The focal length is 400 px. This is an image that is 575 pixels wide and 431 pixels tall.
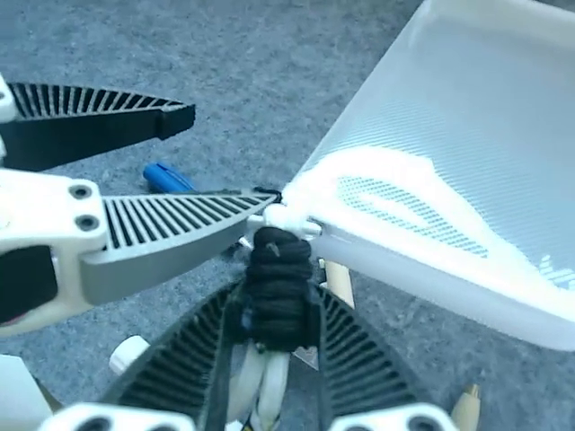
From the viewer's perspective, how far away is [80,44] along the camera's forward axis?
0.335 m

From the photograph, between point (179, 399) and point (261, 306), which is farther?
point (261, 306)

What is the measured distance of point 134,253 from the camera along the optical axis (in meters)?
0.099

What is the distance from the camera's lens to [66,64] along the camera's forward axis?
32.6 cm

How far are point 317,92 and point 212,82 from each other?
0.078 meters

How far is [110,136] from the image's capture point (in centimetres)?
14.6

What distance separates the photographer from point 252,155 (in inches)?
10.31

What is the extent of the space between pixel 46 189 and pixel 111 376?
15.4cm

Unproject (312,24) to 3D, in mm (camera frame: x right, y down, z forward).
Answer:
(10, -143, 304)

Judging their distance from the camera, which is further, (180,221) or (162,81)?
(162,81)

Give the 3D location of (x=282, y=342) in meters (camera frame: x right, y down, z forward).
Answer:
(-0.004, 0.035, 0.111)

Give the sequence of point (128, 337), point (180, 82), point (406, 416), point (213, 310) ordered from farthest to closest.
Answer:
point (180, 82) → point (128, 337) → point (213, 310) → point (406, 416)

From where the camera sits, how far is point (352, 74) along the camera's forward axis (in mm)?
278

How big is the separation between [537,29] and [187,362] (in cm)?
27.6

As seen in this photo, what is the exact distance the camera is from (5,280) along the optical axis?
0.291ft

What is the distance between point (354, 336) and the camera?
0.098m

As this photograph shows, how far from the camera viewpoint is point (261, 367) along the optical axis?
0.372 ft

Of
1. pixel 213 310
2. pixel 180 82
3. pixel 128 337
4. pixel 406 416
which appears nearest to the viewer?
pixel 406 416

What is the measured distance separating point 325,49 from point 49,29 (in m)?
0.246

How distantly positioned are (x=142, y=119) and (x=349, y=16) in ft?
0.693

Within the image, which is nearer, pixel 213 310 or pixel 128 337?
pixel 213 310

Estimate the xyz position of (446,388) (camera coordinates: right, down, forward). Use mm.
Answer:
(69, 80, 189)

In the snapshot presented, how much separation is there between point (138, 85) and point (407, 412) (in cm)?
30.0
